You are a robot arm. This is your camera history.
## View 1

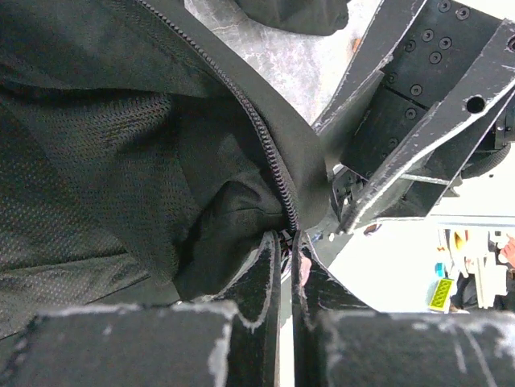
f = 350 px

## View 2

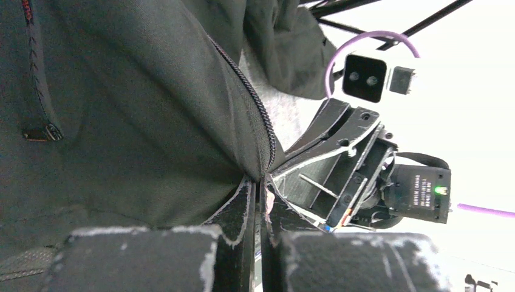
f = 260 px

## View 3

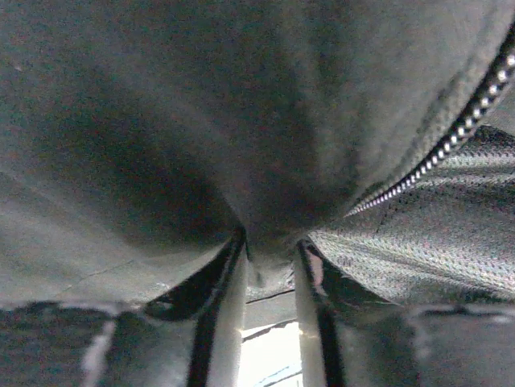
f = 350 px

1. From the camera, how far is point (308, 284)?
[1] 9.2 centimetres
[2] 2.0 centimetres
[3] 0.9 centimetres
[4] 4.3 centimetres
1
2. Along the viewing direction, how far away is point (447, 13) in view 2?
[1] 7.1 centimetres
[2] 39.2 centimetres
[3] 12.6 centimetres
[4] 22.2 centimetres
2
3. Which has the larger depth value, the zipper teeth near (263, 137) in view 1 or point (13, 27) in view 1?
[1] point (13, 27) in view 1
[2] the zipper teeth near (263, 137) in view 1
1
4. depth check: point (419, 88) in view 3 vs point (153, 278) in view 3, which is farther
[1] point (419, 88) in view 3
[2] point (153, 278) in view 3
2
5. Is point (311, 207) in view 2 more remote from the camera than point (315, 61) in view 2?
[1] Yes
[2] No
2
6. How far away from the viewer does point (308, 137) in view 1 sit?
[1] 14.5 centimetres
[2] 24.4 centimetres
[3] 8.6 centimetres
1
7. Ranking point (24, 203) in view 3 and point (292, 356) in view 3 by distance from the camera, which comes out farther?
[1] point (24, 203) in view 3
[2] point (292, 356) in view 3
2
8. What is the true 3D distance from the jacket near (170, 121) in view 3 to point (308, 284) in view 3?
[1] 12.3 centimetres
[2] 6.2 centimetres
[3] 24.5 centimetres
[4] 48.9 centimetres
2
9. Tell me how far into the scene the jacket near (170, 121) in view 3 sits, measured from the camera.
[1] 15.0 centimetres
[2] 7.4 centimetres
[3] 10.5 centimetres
3
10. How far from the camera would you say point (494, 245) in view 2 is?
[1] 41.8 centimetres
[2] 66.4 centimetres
2
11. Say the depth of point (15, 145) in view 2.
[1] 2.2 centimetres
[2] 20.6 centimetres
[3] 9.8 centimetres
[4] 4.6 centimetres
2
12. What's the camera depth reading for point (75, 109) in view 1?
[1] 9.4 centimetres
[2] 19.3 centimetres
2
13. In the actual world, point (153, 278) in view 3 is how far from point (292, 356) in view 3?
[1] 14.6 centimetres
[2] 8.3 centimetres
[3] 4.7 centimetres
1
